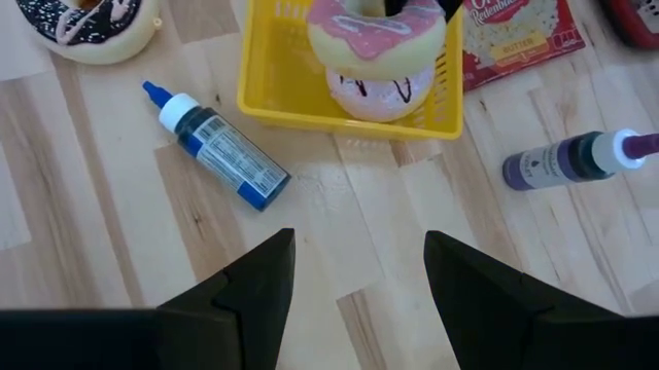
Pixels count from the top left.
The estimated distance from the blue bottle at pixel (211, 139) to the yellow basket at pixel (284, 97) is 0.076 metres.
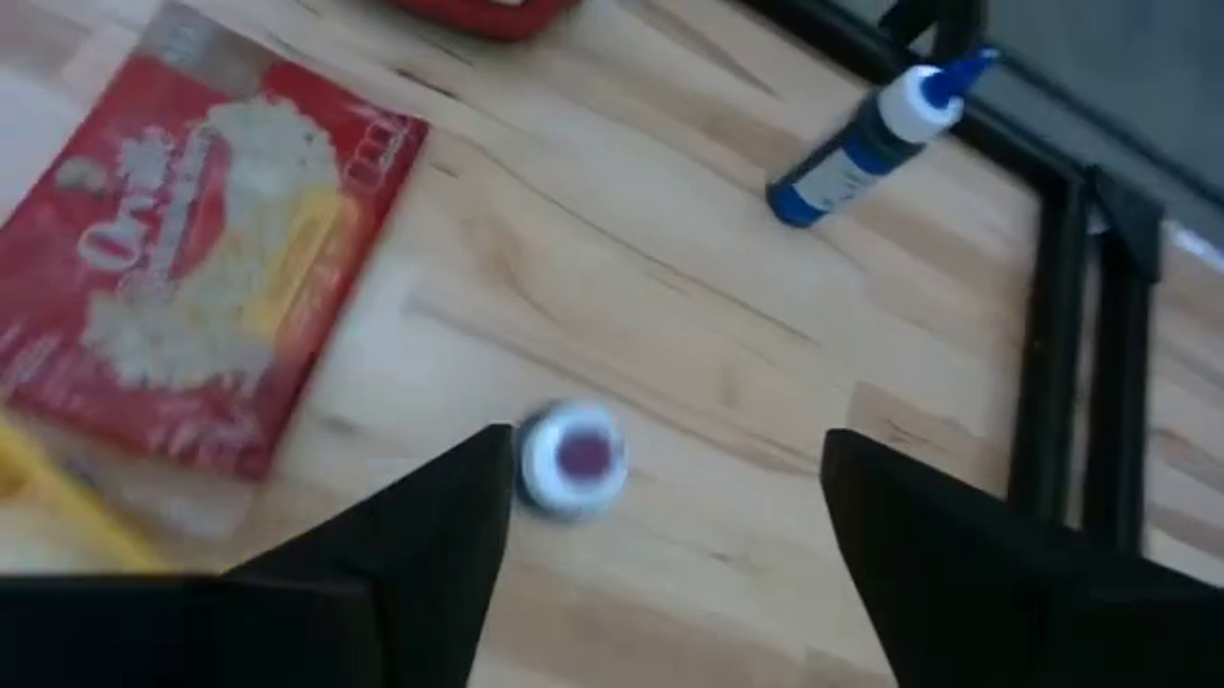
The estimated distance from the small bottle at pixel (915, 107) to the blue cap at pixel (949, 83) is 0.014 metres.
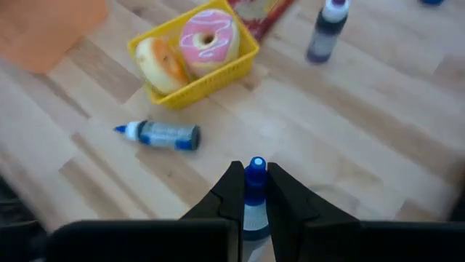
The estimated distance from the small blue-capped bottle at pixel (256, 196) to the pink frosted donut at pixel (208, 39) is 0.267 metres.
